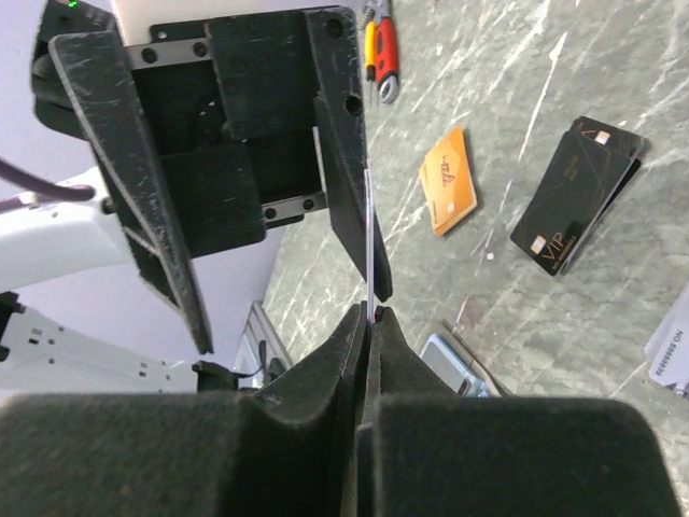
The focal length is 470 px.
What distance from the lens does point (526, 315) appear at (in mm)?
311

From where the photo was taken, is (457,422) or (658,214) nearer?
(457,422)

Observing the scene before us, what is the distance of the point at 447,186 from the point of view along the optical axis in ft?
1.36

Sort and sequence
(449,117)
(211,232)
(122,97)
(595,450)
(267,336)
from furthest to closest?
(267,336), (449,117), (211,232), (122,97), (595,450)

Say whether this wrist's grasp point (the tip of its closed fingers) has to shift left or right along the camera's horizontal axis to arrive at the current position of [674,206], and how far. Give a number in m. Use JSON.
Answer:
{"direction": "right", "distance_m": 0.170}

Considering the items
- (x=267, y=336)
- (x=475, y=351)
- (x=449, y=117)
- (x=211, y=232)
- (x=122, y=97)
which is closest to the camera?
(x=122, y=97)

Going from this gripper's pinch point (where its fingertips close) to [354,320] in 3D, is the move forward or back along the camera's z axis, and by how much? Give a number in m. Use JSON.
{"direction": "back", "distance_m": 0.023}

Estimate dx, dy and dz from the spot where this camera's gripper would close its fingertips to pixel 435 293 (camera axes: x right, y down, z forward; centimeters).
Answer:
(7.2, 1.3, 26.1)

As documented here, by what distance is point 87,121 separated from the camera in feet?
0.58

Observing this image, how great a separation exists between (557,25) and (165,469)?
0.40 metres

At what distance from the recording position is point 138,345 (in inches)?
33.43

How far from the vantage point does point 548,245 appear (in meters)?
0.30

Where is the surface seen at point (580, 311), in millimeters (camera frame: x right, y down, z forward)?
(146, 33, 274)

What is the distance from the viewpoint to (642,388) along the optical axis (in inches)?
9.11

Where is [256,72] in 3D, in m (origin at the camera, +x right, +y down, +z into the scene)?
(-0.037, -0.079, 0.203)

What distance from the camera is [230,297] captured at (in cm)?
88.4

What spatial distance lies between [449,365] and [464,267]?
0.265 feet

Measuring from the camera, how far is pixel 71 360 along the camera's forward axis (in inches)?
18.17

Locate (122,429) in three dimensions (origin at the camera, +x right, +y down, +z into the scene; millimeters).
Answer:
(-15, 12, 33)

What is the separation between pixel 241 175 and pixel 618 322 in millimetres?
218

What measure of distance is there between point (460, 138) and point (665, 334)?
0.24 metres

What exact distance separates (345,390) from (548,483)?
55mm

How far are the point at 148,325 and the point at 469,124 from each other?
66.7 cm

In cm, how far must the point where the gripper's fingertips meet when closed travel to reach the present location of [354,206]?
5.3

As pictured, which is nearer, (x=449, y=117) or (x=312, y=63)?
(x=312, y=63)

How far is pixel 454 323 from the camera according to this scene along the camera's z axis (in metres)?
0.38

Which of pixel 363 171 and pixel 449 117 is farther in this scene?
pixel 449 117
